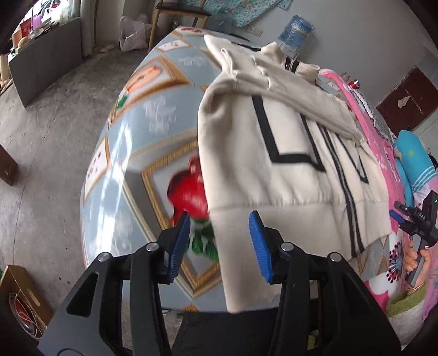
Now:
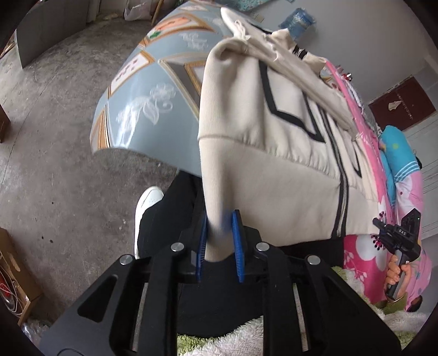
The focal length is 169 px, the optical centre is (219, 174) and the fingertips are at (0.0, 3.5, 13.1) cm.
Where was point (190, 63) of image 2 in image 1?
[148, 166]
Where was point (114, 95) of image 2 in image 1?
[85, 204]
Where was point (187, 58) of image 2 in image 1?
[147, 155]
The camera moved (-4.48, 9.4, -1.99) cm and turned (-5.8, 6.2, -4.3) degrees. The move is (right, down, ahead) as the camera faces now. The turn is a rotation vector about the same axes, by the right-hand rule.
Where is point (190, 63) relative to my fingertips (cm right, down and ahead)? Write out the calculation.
In image 1: (148, 166)
Lens distortion: too large to triangulate
Depth ≈ 15.3 cm
Right of the camera ≈ -3.3 cm
Down from the camera ≈ -12.1 cm
From the fingertips = (right, down, depth) - fingertips = (-3.3, -12.1, 15.3) - (0.0, 3.5, 13.1) = (-3.3, -15.6, 2.2) cm
Would closing now pinch that exact spot? no
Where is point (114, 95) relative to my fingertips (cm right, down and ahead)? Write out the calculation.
In image 1: (85, 204)
Lens distortion: too large to triangulate
Depth ≈ 14.1 cm
Right of the camera ≈ -11.4 cm
Down from the camera ≈ -8.5 cm
From the fingertips = (right, down, depth) - fingertips = (-11.4, -8.5, 14.1) - (0.0, 3.5, 13.1) = (-11.4, -12.0, 1.0) cm
Would closing now pinch that exact spot? no
